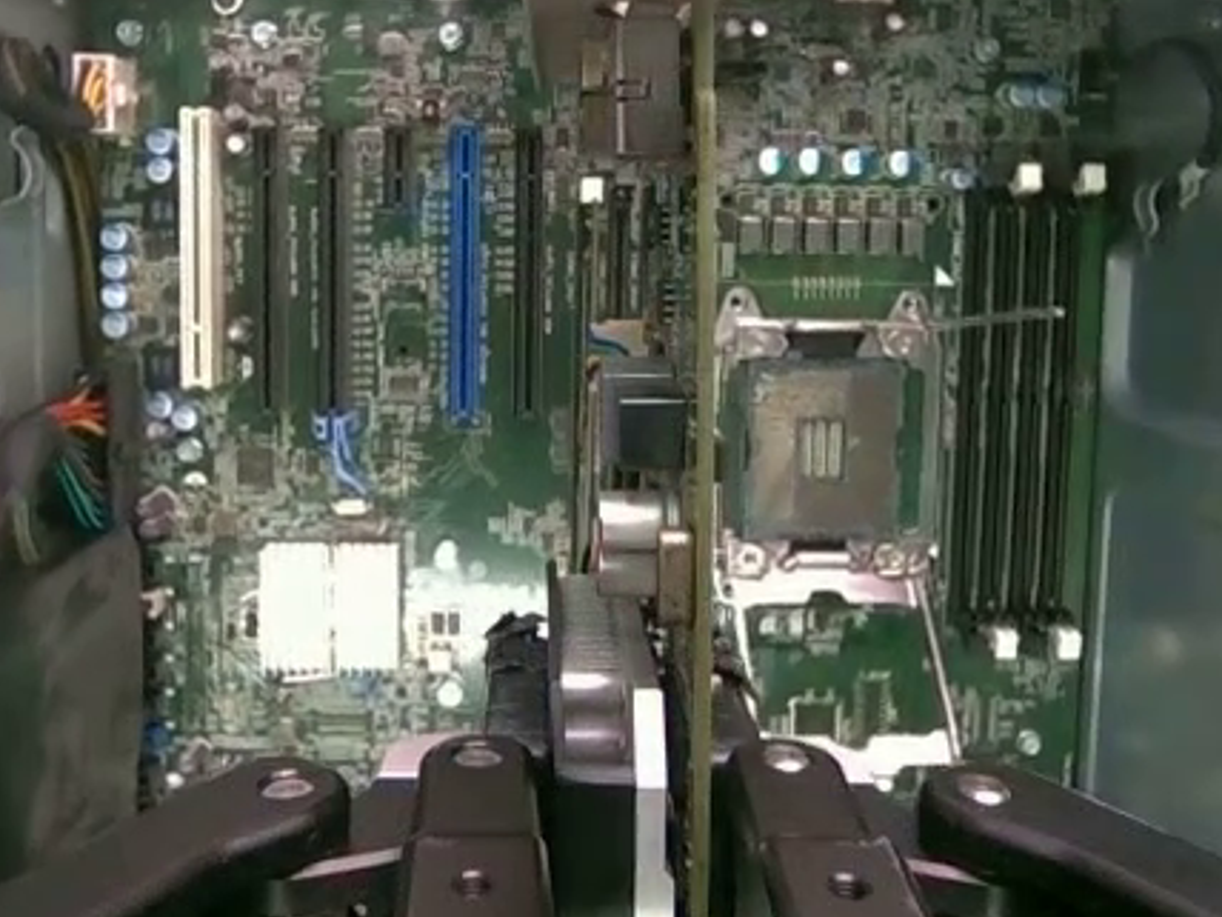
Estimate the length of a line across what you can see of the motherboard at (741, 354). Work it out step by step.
Real size ≈ 30.7 cm
Edges: (140, 364), (1093, 349)
Apparent size = √((1093 - 140)² + (364 - 349)²) = 953 px
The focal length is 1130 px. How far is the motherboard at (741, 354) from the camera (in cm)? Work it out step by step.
Distance from the camera = focal length × real size / apparent size = 1130 × 30.7 / 953 = 36.4 cm
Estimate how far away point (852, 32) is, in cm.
35.6
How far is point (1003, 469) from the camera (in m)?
0.366
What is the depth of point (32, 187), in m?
0.315
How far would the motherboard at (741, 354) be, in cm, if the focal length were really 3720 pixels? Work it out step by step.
Distance from the camera = focal length × real size / apparent size = 3720 × 30.7 / 953 = 119.8 cm
